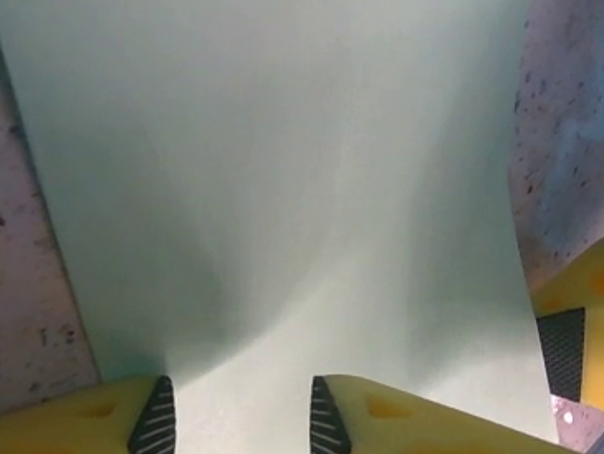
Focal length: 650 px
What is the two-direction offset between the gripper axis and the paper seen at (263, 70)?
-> right 0.1 inches and up 1.8 inches
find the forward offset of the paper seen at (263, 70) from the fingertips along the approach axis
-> 0.5 inches
